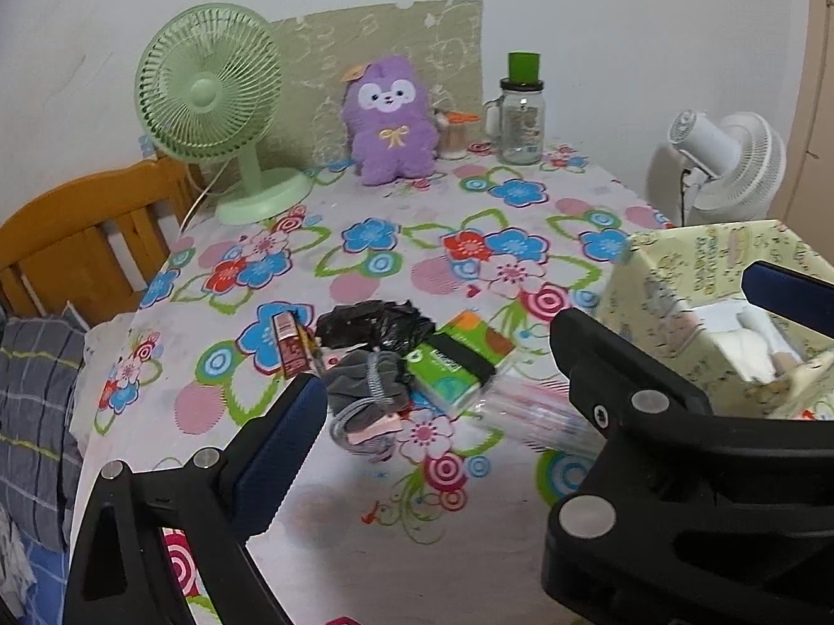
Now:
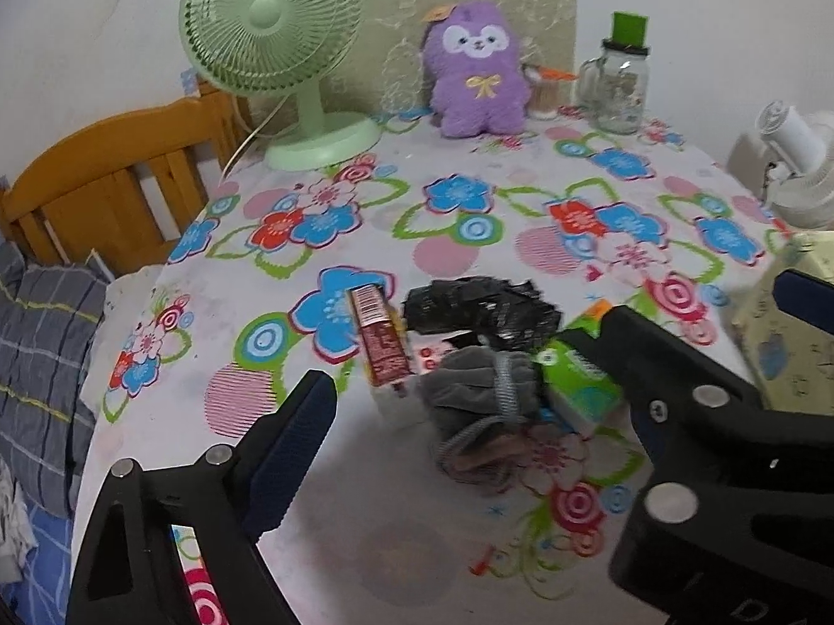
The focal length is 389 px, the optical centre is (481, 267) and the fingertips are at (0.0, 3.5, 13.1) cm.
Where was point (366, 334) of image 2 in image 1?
[281, 346]
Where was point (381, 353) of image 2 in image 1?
[290, 357]
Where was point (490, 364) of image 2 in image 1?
[364, 361]
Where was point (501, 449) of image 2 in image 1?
[383, 428]
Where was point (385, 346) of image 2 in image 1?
[292, 352]
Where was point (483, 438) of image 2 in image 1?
[364, 417]
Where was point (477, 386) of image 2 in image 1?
[355, 377]
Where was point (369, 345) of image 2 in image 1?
[282, 353]
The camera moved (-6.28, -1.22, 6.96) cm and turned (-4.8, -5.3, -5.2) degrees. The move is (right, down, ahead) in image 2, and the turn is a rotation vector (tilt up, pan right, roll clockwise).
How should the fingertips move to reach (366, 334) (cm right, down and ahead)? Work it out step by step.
In image 1: (281, 346)
Lens distortion: too large to triangulate
Depth by eye ≈ 19.2 cm
Right of the camera ≈ -5.9 cm
Down from the camera ≈ 3.5 cm
Offset = (right, down, depth) - fingertips = (-5.9, 3.5, 19.2) - (0.0, 3.5, 13.1) = (-5.9, 0.0, 6.1) cm
Between the fingers? no
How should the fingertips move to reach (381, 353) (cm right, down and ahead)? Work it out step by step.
In image 1: (290, 357)
Lens distortion: too large to triangulate
Depth by eye ≈ 18.3 cm
Right of the camera ≈ -4.9 cm
Down from the camera ≈ 4.2 cm
Offset = (right, down, depth) - fingertips = (-4.9, 4.2, 18.3) - (0.0, 3.5, 13.1) = (-4.9, 0.7, 5.2) cm
Between the fingers? no
